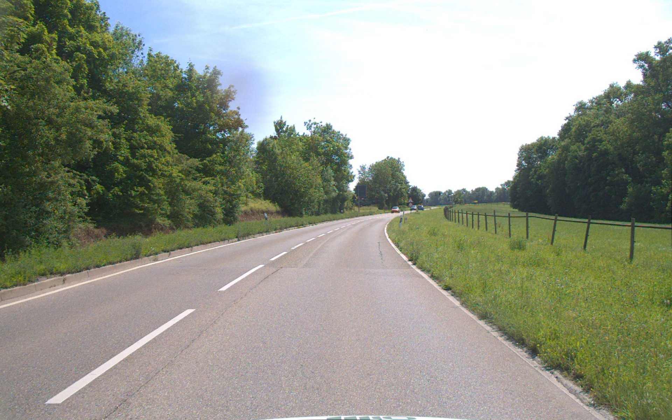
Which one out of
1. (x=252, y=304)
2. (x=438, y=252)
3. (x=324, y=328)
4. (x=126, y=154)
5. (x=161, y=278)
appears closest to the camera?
(x=324, y=328)

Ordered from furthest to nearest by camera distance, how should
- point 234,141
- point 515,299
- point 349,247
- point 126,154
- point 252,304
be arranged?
point 234,141 → point 126,154 → point 349,247 → point 252,304 → point 515,299

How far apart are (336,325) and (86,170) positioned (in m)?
20.0

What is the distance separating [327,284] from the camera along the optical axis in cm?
1088

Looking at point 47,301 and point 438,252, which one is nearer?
point 47,301

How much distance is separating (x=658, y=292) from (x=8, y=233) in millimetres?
16335

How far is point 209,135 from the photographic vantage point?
130 feet

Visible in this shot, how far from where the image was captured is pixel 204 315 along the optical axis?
25.5 ft

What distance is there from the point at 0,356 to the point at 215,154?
34.0 m

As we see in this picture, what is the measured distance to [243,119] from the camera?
42620mm

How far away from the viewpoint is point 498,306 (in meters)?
7.61

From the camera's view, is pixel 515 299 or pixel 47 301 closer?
pixel 515 299

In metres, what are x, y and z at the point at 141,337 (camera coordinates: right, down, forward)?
(-2.29, 1.43, 6.49)

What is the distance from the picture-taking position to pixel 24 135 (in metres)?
16.2

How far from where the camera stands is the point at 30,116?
1638 centimetres

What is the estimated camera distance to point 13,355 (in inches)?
228

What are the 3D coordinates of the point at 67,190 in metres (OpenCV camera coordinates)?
(-9.06, -0.52, 18.67)

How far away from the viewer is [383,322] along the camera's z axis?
24.7ft

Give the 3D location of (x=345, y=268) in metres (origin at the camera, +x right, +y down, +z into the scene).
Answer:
(0.10, 1.45, 13.86)

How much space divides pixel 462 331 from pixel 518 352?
1002 mm

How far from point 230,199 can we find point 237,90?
900cm

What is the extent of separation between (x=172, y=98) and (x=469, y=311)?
3563cm

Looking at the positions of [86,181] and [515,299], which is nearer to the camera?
[515,299]
